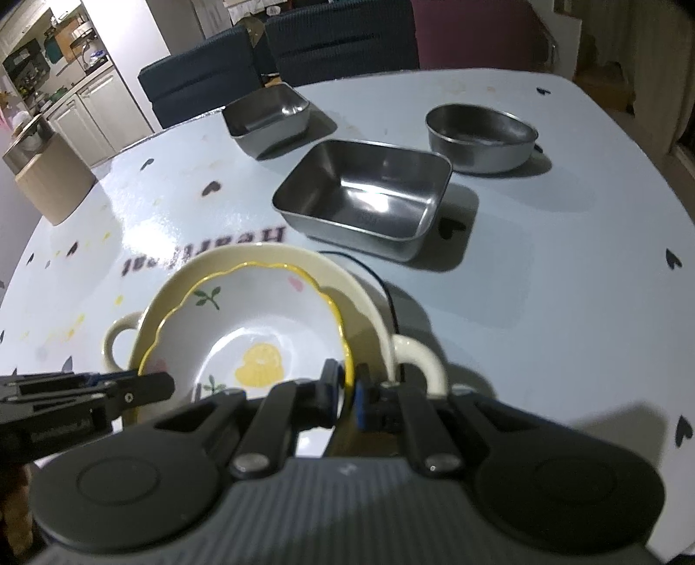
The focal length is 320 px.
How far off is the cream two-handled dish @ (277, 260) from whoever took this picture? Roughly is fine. Around 19 centimeters.
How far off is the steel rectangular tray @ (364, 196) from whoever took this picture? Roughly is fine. Around 31 centimeters.
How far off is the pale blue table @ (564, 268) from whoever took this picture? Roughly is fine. Around 23 centimeters.
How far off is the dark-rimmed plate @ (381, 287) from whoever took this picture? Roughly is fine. Around 25 centimeters.
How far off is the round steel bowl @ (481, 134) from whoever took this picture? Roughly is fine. Around 30 centimeters.
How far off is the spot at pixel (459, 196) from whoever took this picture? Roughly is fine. Around 29 centimeters.
